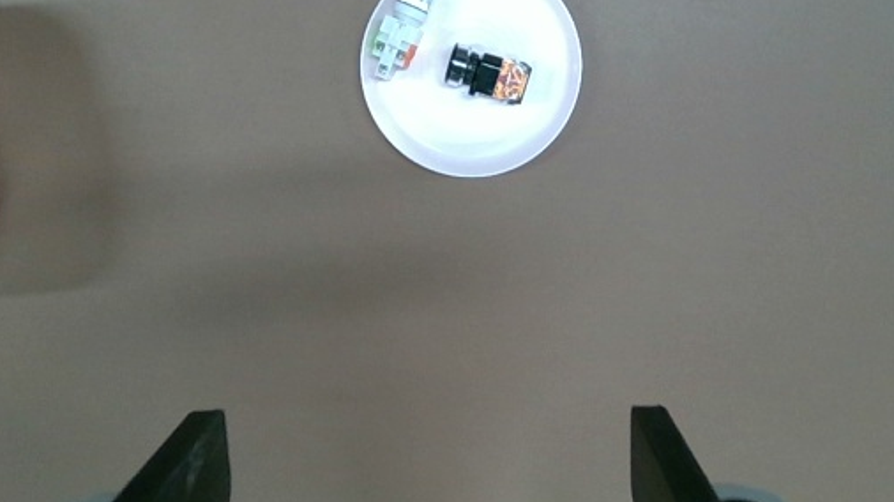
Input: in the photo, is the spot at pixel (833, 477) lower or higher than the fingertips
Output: In the photo, the spot at pixel (833, 477) appears lower than the fingertips.
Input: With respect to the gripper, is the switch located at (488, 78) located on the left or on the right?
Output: Going by the photo, right.
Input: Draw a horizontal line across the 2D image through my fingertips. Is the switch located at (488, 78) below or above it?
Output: In the 2D image, the switch located at (488, 78) is above the fingertips.
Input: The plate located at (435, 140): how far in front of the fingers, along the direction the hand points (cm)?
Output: 43.5 centimetres ahead.
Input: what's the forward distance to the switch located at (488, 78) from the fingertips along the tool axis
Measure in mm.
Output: I'd say 407 millimetres.
